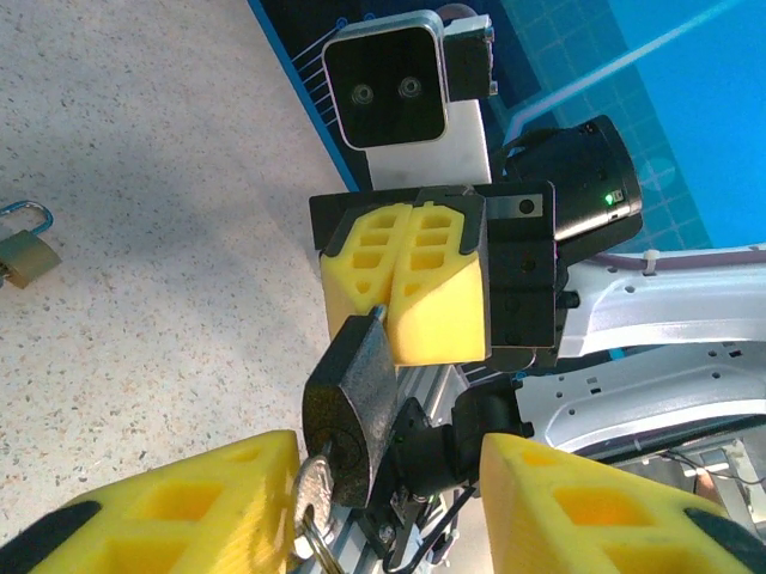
Question: Aligning with the dark lock at (x=350, y=394). Lateral correction? Vertical correction (cm)?
Answer: 0.7 centimetres left, 1.5 centimetres up

Question: The small brass padlock on the left side of the tool?
Answer: yes

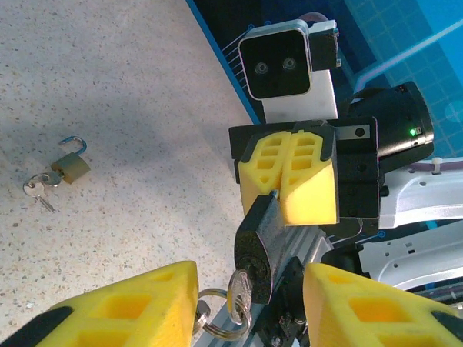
Question: Aligning with the silver key at (x=240, y=283). Lateral correction? Vertical correction (cm)?
Answer: 0.3 centimetres left, 0.9 centimetres down

Question: The brass padlock on the left side of the tool?
Answer: yes

